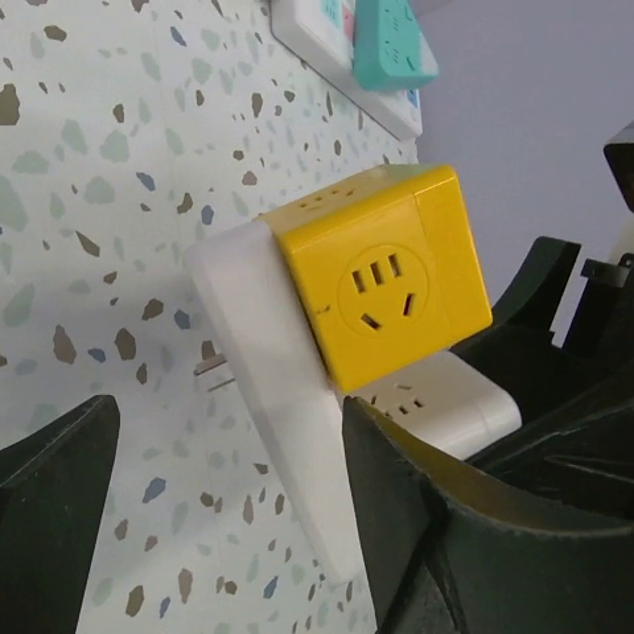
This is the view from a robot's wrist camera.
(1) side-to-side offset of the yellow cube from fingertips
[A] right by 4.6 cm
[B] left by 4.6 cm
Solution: [A] right by 4.6 cm
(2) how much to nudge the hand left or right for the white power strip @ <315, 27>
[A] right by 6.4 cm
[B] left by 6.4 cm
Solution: [A] right by 6.4 cm
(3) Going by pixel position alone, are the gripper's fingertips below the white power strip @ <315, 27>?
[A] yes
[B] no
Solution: [A] yes
